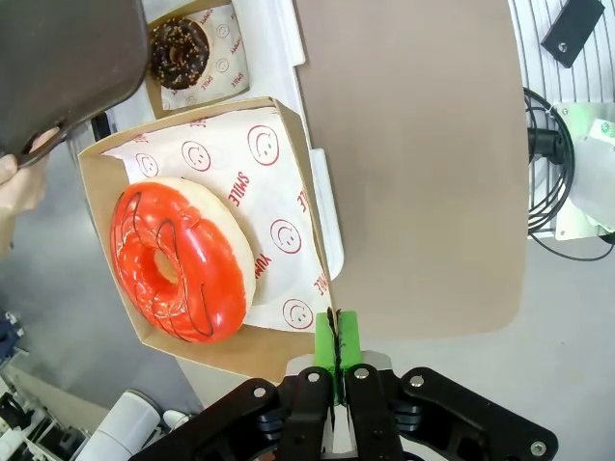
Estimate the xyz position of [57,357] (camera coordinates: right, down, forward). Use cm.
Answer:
(-262.1, 132.2, 282.8)

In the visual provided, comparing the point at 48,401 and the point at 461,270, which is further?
the point at 48,401

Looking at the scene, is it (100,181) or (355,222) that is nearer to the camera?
(100,181)

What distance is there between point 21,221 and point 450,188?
2918mm

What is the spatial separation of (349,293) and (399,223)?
0.130 m

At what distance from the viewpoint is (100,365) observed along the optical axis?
99.34 inches

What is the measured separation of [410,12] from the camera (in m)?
0.325

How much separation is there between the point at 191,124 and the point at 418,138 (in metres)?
0.304

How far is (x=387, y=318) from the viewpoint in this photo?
19.64 inches

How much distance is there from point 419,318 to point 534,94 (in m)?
0.388

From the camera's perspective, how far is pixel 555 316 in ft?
4.084

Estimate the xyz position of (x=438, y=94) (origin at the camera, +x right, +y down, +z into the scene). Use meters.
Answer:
(0.149, -0.155, 0.358)

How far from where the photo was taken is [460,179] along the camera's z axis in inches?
15.46

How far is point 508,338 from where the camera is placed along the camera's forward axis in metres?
1.353

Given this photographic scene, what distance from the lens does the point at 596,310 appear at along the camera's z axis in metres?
1.175

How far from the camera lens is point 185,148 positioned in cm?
15.5

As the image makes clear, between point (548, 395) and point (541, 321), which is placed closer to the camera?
point (541, 321)
